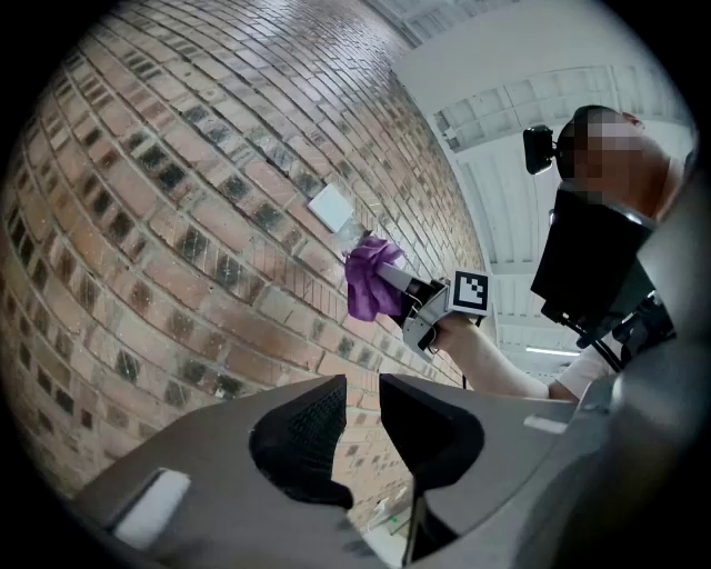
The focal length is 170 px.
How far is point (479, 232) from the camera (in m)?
1.278
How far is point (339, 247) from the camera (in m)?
0.387
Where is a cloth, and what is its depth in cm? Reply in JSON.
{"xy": [371, 295], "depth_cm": 28.1}
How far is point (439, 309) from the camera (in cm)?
21.8
